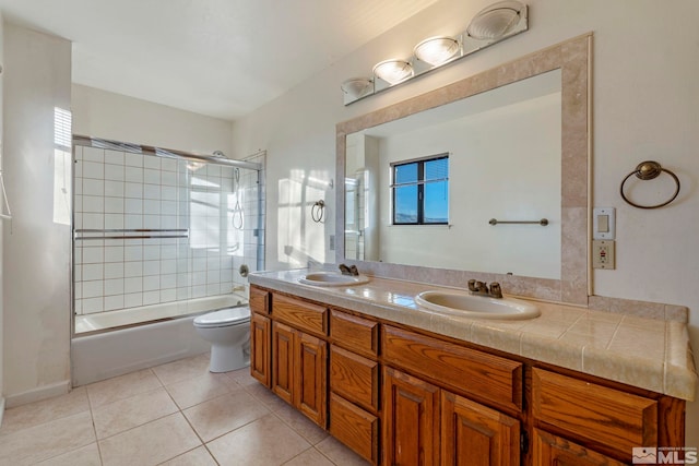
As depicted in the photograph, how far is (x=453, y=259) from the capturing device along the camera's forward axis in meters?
1.75

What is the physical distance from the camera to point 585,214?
1305 mm

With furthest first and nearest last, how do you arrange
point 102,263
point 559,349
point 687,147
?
point 102,263, point 687,147, point 559,349

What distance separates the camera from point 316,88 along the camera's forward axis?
2639 millimetres

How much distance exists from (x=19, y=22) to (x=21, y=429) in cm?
252

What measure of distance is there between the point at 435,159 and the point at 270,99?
6.87ft

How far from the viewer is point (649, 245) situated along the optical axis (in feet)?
3.87

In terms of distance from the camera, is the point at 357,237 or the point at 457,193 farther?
the point at 357,237

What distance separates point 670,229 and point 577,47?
2.71 ft

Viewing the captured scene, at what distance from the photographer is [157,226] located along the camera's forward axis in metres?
3.34

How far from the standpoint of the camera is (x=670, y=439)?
2.52 ft

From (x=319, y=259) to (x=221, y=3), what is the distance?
1.82 metres

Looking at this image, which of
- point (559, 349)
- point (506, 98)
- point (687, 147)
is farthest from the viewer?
point (506, 98)

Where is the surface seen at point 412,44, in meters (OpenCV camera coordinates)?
(0.39, -1.18, 1.94)

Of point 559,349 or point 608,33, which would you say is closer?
point 559,349

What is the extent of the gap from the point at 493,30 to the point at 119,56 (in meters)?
2.67

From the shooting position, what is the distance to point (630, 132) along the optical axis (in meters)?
1.21

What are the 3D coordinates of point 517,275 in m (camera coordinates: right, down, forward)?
(0.82, 0.21, 1.51)

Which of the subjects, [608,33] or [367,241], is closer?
[608,33]

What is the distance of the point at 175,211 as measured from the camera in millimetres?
3424

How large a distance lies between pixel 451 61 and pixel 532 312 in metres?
1.38

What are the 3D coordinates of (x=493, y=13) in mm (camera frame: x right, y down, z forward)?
(705, -1078, 1523)

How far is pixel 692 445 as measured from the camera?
109cm
